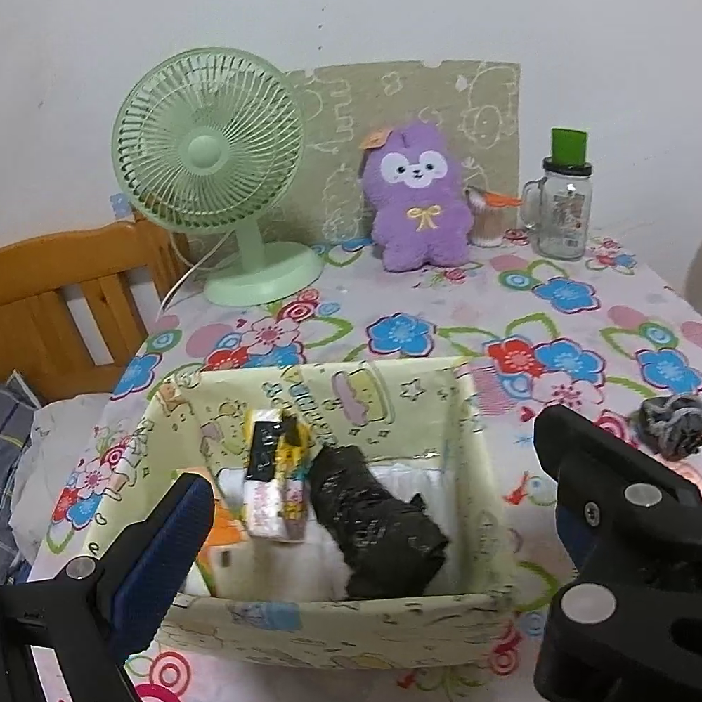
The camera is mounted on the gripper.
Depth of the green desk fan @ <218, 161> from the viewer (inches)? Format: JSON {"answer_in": 15.2}
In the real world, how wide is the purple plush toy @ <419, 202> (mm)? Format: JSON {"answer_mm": 131}
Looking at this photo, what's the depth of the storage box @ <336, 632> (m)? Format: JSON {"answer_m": 0.146}
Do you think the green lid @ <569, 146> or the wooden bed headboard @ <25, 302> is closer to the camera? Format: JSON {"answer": "green lid"}
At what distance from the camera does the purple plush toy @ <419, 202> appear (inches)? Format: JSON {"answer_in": 21.3}
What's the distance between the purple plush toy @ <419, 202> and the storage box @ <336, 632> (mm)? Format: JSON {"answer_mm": 506}
